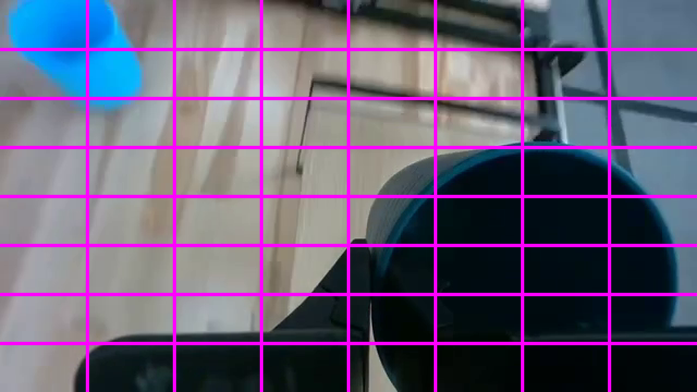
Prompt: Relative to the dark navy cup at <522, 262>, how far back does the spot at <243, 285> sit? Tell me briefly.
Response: Around 241 mm deeper.

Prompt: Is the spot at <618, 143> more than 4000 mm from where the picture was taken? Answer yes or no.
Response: no

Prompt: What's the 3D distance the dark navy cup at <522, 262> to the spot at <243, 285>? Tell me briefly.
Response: Around 306 mm.

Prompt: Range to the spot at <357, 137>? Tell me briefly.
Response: Looks like 284 mm.

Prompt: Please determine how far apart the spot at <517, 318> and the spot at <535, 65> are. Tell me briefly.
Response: It comes to 523 mm.

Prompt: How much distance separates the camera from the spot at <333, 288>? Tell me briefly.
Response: Close to 73 mm.

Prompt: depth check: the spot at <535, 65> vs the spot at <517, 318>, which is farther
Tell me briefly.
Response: The farther one is the spot at <535, 65>.

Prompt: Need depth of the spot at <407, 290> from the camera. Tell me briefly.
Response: I'd say 76 mm.

